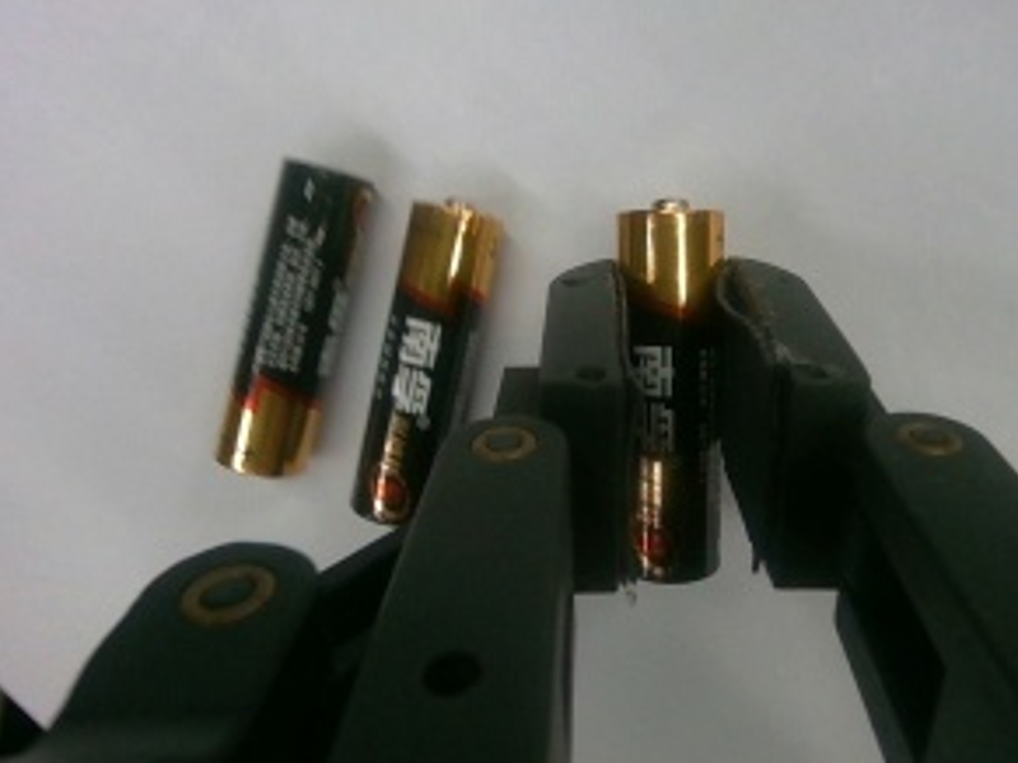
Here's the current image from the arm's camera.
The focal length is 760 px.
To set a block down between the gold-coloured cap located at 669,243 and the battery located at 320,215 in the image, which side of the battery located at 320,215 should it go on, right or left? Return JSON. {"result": "right"}
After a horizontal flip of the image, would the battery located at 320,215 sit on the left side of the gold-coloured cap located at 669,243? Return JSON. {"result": "no"}
